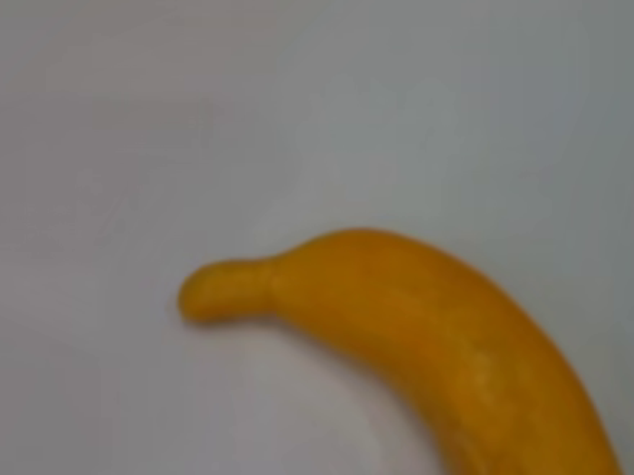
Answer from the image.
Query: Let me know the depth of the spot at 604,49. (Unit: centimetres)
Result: Its depth is about 31.6cm.
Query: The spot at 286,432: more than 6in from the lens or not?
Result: Yes.
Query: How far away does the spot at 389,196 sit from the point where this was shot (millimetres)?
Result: Maybe 300mm.
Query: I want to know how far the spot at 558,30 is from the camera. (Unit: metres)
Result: Maybe 0.320m.
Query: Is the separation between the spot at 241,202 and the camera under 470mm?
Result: Yes.
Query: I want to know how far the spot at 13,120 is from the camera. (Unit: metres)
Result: Roughly 0.321m from the viewpoint.
